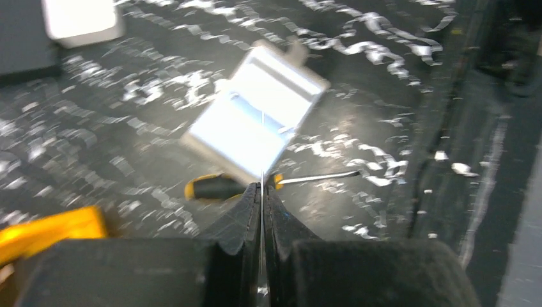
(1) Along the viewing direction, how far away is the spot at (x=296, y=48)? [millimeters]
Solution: 345 mm.
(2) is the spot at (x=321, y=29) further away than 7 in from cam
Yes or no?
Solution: Yes.
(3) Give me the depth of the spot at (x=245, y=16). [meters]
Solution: Its depth is about 0.348 m.
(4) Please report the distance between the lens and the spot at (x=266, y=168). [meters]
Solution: 0.299 m or so.
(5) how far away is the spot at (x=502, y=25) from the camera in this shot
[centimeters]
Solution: The camera is 35.4 cm from the spot at (x=502, y=25).
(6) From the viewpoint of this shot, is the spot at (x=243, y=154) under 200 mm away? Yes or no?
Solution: No.
